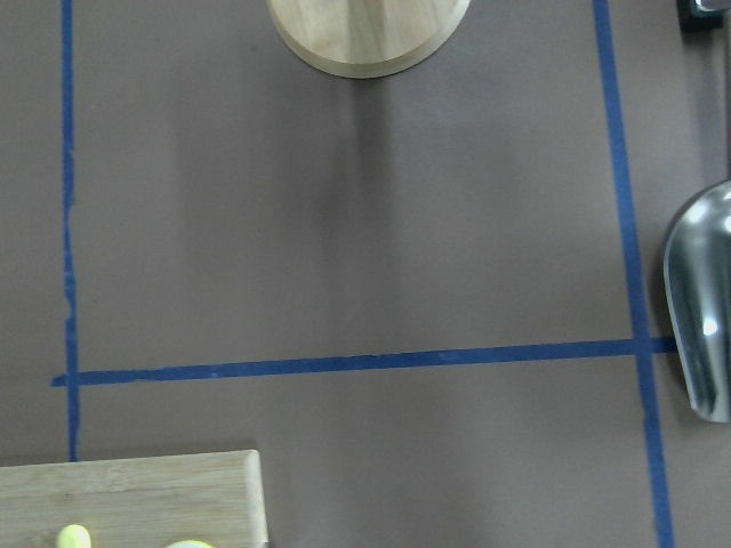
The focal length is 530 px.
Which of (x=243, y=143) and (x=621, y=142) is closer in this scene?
(x=621, y=142)

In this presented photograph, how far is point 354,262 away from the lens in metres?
0.371

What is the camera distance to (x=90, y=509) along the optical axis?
36.9 cm

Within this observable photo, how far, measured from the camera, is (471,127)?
0.366 m

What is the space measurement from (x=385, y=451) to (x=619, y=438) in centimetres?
15.0

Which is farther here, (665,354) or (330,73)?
(330,73)

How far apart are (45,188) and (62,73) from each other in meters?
0.094

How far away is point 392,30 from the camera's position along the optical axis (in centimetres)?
36.8

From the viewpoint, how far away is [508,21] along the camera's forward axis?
0.367 metres

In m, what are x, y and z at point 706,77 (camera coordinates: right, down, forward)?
(0.222, -0.128, 0.344)

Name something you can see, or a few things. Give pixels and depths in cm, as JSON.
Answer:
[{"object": "metal scoop", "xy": [704, 296], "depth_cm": 31.1}]

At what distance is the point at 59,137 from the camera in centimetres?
41.6

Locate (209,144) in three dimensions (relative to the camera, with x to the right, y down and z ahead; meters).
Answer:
(-0.118, -0.096, 0.395)

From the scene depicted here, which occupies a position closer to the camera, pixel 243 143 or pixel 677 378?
pixel 677 378

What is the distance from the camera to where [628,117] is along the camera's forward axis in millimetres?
350

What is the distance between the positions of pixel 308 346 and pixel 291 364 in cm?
1.8

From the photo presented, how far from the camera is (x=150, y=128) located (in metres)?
0.404

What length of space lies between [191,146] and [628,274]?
0.322m
